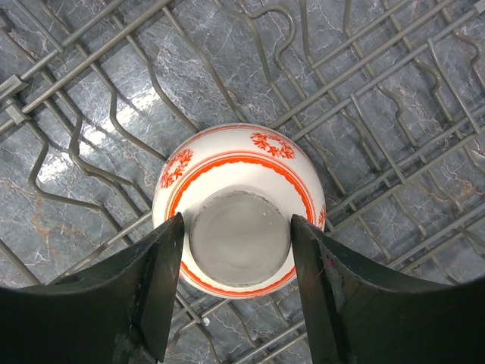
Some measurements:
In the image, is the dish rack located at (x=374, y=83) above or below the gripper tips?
above
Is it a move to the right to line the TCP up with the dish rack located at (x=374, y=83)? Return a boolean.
true
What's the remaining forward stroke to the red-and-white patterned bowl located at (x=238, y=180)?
about 1.5 cm
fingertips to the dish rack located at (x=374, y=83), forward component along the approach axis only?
about 9.6 cm
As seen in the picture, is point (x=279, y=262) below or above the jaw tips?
below
